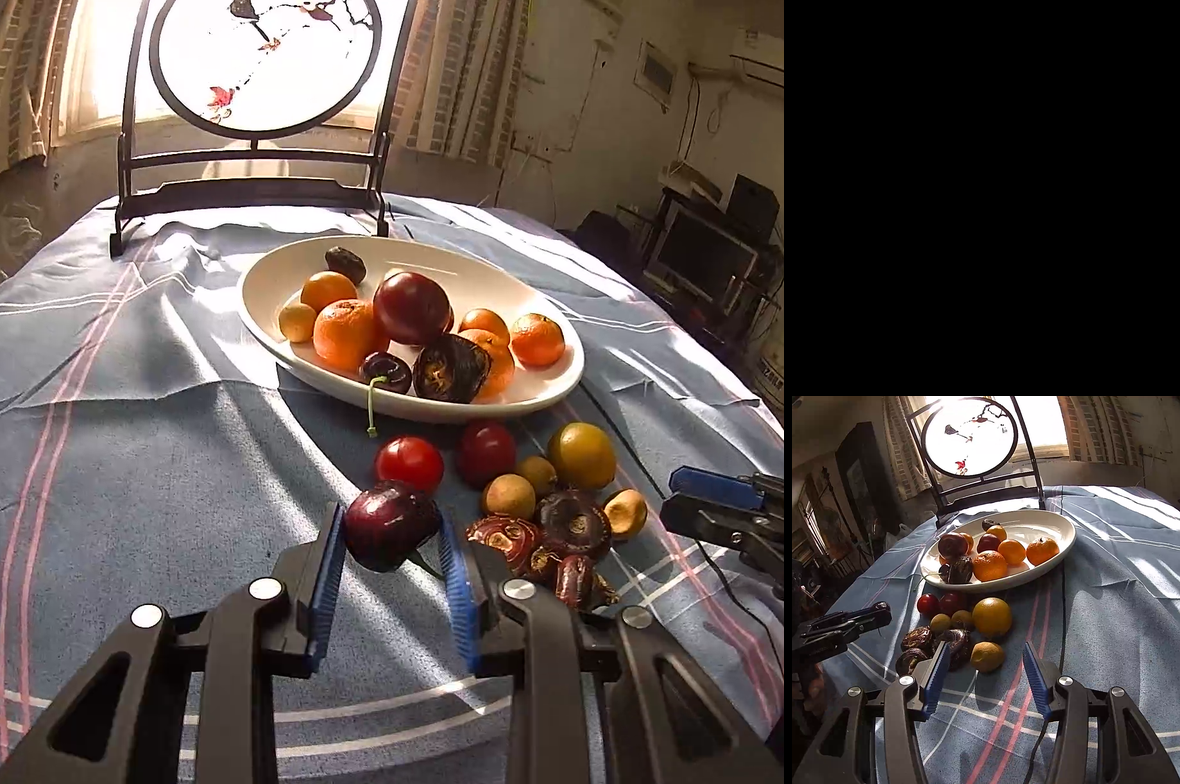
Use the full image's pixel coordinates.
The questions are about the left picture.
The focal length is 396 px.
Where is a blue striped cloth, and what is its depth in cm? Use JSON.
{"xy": [107, 446], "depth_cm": 16.6}
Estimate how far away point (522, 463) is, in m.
0.189
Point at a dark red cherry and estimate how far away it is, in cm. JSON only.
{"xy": [392, 524], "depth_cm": 10.8}
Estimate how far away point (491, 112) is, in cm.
88.4
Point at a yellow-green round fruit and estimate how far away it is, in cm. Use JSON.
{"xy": [581, 456], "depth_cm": 18.9}
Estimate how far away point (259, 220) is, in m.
0.471
